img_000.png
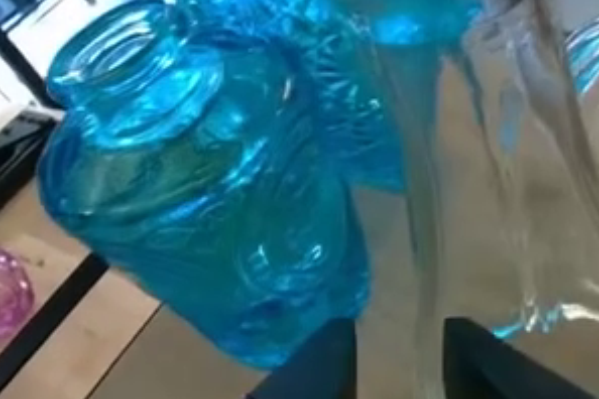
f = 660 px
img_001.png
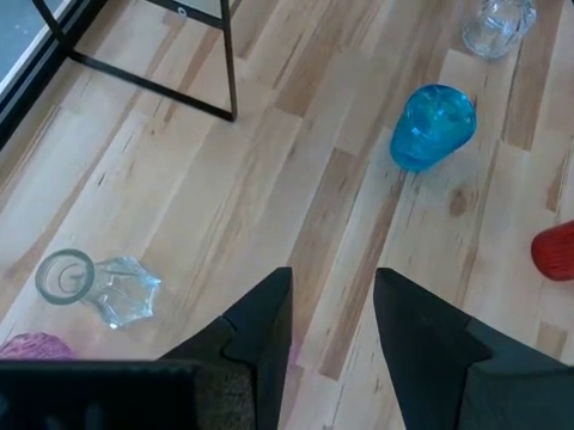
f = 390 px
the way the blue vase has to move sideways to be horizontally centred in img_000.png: right.
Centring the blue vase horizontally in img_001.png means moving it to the left.
